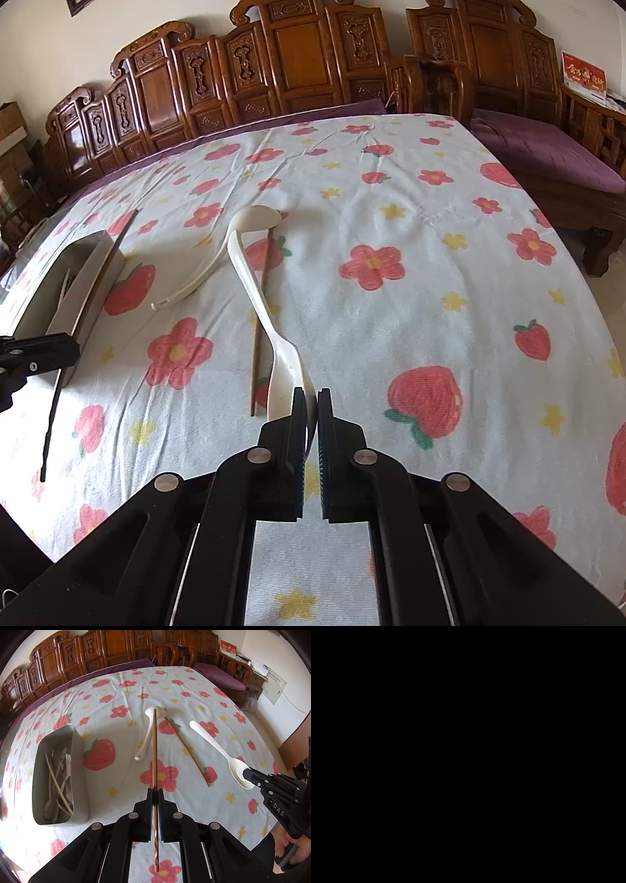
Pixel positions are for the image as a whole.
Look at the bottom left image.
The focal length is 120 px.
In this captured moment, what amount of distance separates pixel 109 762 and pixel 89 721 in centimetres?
15.8

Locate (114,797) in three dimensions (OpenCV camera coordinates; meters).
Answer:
(-0.074, 0.061, 0.198)

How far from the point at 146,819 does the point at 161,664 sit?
100.1 cm

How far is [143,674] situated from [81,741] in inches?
15.90

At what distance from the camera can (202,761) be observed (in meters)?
0.234

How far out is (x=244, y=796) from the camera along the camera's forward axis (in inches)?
7.79

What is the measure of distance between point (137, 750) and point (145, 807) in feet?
0.545

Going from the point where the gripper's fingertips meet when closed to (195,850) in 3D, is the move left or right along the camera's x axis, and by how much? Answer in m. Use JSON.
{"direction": "right", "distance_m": 0.021}

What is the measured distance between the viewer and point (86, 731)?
267 millimetres

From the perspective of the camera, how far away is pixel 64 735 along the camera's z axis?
22.6 centimetres

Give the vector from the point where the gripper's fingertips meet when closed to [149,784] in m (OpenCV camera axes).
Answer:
(-0.010, 0.005, 0.080)

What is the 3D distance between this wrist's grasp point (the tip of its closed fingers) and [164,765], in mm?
103

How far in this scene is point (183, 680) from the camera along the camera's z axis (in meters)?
0.401

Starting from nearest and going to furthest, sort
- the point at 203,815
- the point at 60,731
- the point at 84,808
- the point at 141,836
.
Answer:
the point at 141,836 < the point at 84,808 < the point at 203,815 < the point at 60,731

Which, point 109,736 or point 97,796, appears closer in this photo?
point 97,796

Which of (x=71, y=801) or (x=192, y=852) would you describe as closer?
(x=192, y=852)

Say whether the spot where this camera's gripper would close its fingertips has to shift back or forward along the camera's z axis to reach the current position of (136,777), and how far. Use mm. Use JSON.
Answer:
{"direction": "forward", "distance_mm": 85}

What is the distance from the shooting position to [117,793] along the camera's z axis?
20.2cm

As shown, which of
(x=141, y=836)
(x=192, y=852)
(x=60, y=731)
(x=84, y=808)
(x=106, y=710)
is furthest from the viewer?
(x=106, y=710)

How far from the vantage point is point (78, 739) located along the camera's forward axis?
0.705 ft

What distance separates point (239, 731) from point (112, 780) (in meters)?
0.363

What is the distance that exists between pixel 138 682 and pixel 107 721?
236 millimetres

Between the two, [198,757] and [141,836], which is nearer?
[141,836]

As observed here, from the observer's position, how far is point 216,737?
265mm

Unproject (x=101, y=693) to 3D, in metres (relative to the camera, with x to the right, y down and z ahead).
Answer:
(-0.197, -0.253, 0.352)

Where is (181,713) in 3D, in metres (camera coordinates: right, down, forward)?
(0.071, -0.133, 0.298)

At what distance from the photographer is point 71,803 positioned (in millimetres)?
177
